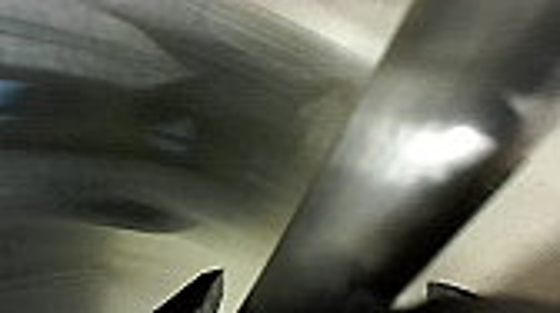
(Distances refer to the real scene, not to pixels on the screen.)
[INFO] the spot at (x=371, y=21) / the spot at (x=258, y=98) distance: 5 cm
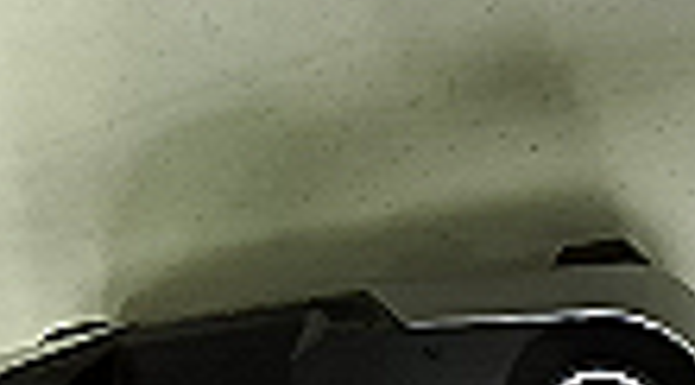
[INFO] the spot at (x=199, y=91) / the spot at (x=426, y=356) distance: 54 cm
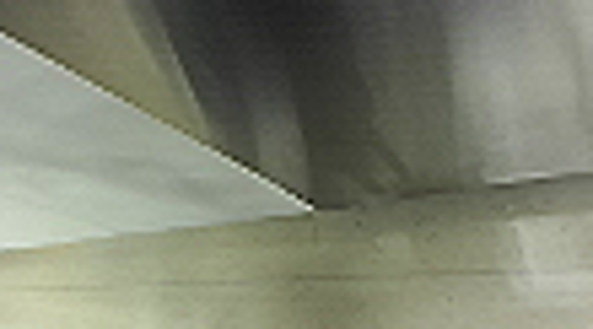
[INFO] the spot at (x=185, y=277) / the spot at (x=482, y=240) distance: 60 cm
